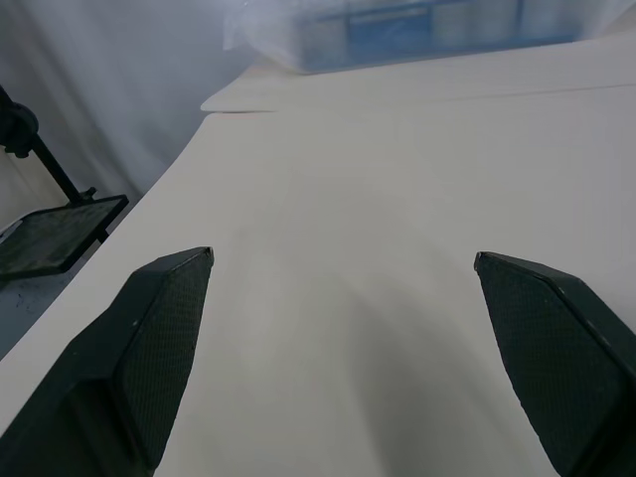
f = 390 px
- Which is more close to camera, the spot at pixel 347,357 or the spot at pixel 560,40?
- the spot at pixel 347,357
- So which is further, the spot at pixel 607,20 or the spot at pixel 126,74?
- the spot at pixel 126,74
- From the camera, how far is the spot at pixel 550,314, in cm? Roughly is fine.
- 7 cm
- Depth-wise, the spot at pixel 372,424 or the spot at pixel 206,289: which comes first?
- the spot at pixel 206,289
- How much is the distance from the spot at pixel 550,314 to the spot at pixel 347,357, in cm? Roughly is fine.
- 8 cm
